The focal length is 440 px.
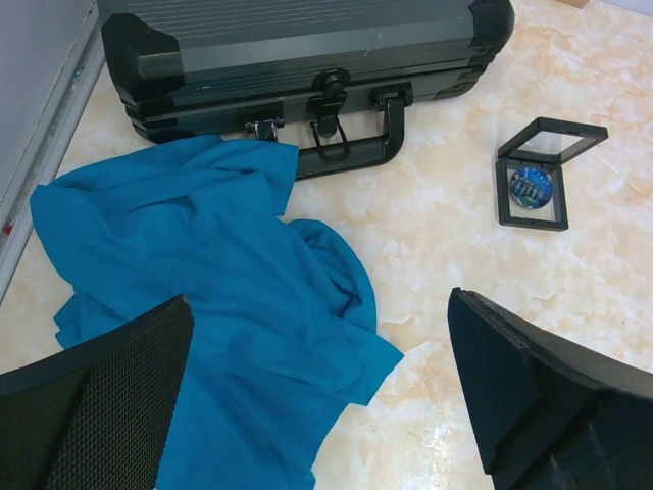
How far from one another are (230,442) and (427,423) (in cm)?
16.2

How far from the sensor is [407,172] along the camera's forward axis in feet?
1.421

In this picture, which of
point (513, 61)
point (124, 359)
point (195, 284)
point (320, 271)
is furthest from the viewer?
point (513, 61)

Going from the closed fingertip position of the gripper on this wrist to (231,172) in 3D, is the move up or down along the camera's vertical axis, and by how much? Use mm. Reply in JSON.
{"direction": "up", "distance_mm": 80}

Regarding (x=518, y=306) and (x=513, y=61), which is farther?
(x=513, y=61)

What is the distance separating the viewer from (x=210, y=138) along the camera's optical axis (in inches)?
15.28

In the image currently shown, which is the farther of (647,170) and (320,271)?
(647,170)

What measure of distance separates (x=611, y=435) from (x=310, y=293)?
0.291m

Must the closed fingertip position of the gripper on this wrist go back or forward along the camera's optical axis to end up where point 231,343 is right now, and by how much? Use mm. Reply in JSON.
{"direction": "forward", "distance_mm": 194}

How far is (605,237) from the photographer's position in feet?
1.473

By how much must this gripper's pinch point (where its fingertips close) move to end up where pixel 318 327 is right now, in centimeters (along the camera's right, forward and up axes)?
(-0.6, 20.6, -4.7)

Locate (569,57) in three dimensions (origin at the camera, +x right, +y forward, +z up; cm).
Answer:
(28.4, 50.9, 21.8)

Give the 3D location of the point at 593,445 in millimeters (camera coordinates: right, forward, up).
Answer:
(43, 71, -33)

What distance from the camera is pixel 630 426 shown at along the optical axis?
0.205 feet

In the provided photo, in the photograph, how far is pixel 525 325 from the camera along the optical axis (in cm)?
11.3

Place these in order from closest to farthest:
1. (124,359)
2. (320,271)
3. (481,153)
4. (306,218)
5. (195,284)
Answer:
(124,359)
(195,284)
(320,271)
(306,218)
(481,153)

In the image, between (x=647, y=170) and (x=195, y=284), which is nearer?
(x=195, y=284)

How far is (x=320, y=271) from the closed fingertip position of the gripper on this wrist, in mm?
215

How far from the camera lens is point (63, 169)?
380 millimetres

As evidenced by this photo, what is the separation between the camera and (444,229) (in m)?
0.423

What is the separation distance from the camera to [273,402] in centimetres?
35.3

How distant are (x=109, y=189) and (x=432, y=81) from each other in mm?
299

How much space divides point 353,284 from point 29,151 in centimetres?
30.4

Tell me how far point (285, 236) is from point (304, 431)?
0.156 meters

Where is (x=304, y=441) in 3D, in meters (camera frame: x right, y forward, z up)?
(-0.017, 0.345, -0.154)

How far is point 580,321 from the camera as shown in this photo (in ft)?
1.374

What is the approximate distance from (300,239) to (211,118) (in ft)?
0.415
